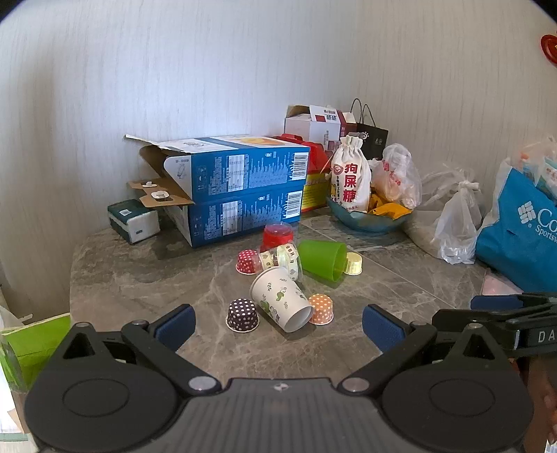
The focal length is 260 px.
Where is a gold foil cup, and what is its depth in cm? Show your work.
Location: (354, 262)
Opposite edges: (352, 275), (356, 252)
Size in pixels = sqrt((356 - 352)^2 + (275 - 252)^2) = 23 px
Real size: about 4.7 cm
Depth = focal length * real size / size in pixels = 260 * 4.7 / 23 = 53.1 cm
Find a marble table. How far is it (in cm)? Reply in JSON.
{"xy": [139, 271], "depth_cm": 46.2}
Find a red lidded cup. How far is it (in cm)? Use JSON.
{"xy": [276, 234], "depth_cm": 48.5}
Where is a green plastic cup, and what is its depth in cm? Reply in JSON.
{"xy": [321, 260], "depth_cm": 45.4}
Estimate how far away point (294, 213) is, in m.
0.686
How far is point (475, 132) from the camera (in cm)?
66.2
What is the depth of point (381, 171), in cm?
63.4
